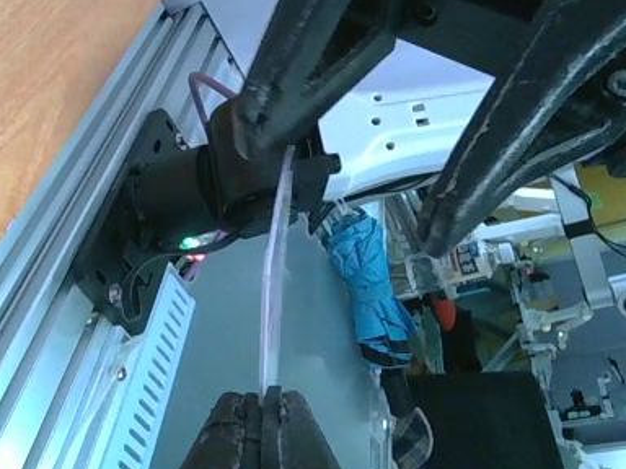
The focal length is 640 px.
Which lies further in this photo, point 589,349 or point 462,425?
point 589,349

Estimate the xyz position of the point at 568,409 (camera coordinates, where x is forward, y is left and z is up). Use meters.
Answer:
(3.502, -1.323, -0.910)

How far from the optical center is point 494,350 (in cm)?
378.2

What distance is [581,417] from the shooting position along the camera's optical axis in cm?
346.7

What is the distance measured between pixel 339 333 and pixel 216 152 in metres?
0.43

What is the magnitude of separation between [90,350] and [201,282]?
15.9 cm

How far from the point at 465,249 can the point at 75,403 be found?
0.77m

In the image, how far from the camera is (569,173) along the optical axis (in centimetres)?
77.0

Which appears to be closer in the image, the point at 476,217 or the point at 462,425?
the point at 476,217

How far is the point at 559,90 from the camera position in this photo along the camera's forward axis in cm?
10.1

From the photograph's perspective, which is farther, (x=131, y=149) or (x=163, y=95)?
(x=163, y=95)

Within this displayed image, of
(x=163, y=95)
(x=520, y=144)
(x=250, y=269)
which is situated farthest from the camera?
(x=250, y=269)

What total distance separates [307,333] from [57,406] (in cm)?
38.0

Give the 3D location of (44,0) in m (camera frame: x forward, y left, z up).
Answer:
(0.429, 0.190, 0.166)

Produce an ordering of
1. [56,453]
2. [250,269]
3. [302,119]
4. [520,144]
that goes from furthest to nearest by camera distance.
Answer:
[250,269], [56,453], [302,119], [520,144]

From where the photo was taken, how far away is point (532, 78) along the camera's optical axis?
10.1cm

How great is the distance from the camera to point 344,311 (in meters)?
0.83

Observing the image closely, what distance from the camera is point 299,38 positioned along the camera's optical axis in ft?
0.36

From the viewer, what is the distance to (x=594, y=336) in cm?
354.0

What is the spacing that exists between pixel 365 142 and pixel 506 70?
11.73 inches

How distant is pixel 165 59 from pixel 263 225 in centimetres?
24.9

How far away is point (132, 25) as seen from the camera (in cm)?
54.0

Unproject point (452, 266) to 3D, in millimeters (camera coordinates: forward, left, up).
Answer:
(1034, -217, -49)
